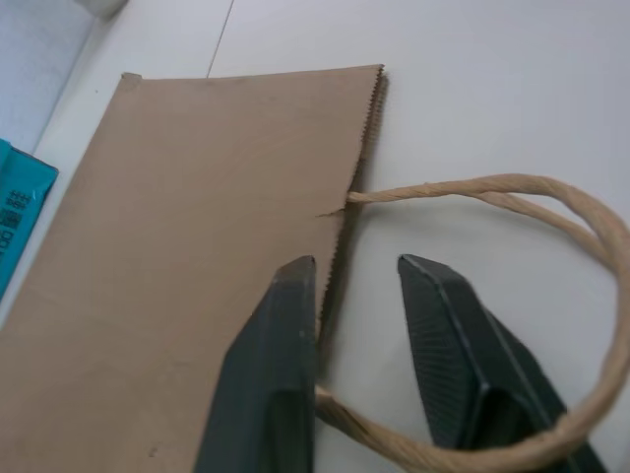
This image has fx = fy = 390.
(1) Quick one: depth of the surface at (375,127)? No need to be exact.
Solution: Its depth is about 5 in.
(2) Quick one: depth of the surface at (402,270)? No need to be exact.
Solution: Its depth is about 4 in.
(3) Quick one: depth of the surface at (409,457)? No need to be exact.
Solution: Its depth is about 3 in.
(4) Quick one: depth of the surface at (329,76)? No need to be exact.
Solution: Its depth is about 6 in.
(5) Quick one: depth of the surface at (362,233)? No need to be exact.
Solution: Its depth is about 5 in.
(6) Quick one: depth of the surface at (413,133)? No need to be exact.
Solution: Its depth is about 5 in.
